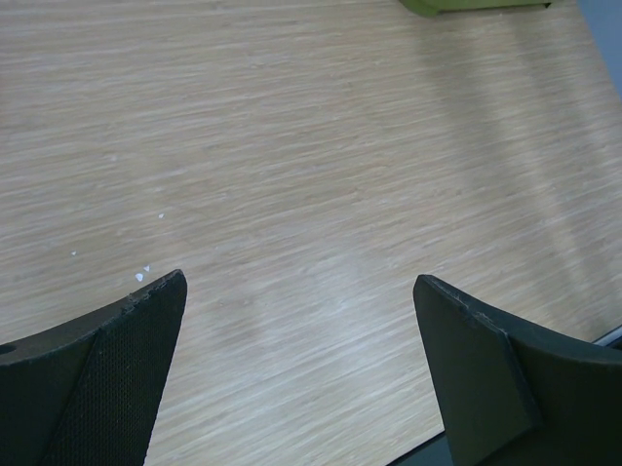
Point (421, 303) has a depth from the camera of 14.3 centimetres.
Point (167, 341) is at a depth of 12.9 centimetres.
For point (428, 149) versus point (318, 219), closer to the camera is point (318, 219).
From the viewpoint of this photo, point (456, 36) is 54.1 centimetres away.
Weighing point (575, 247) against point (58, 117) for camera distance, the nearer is point (58, 117).
